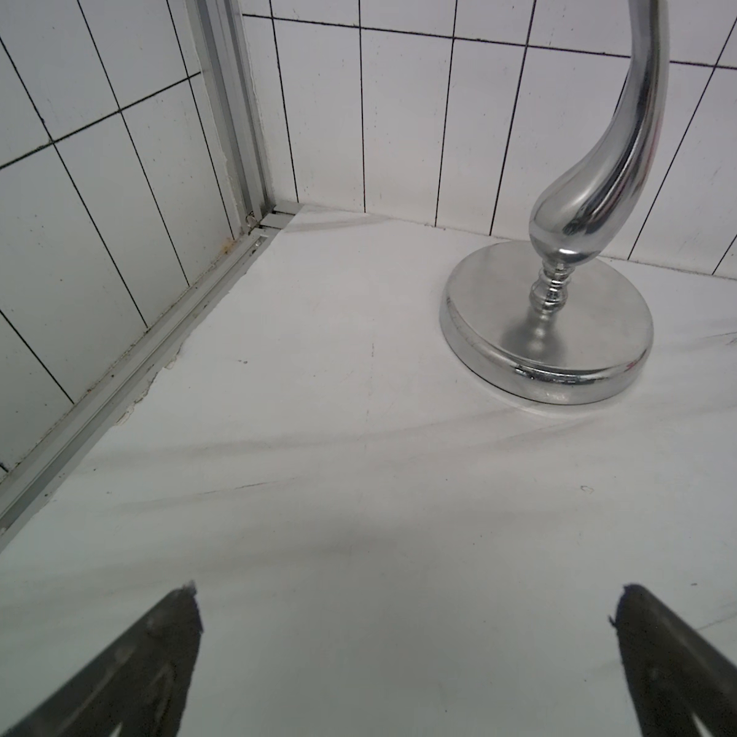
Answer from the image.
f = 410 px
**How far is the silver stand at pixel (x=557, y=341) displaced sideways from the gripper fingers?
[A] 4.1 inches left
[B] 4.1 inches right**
[B] 4.1 inches right

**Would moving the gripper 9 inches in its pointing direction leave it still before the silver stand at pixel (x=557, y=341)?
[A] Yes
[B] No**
[B] No

